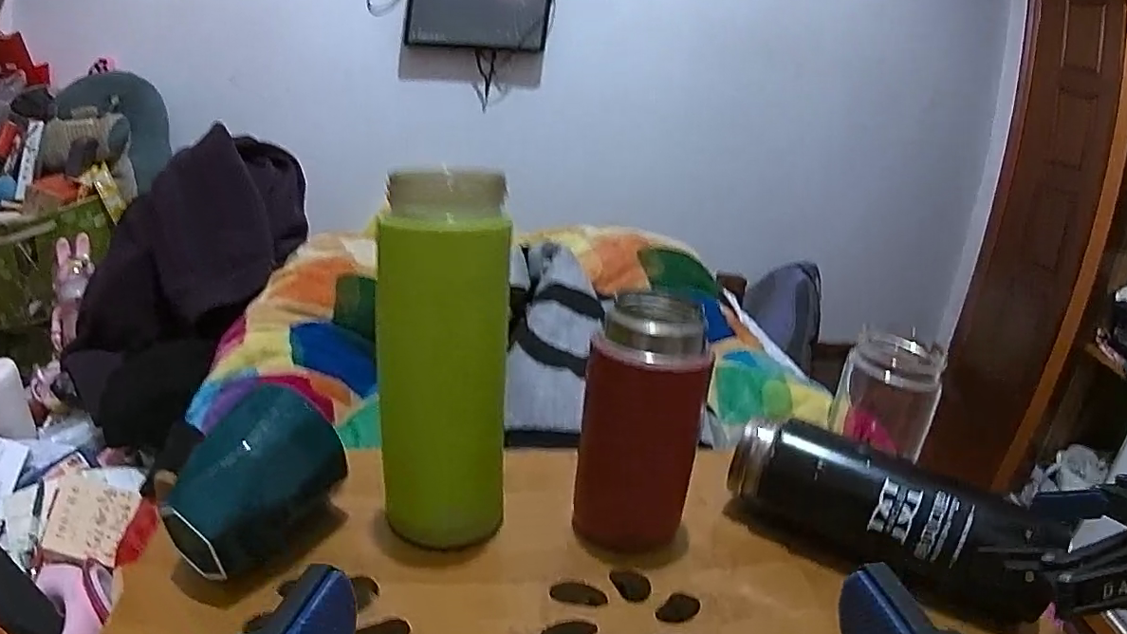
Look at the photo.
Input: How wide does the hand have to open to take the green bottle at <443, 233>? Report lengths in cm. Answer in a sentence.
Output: The true width of the green bottle at <443, 233> is 5.8 centimetres.
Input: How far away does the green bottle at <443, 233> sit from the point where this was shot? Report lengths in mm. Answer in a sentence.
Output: The estimated depth of the green bottle at <443, 233> from the camera is 220 millimetres.
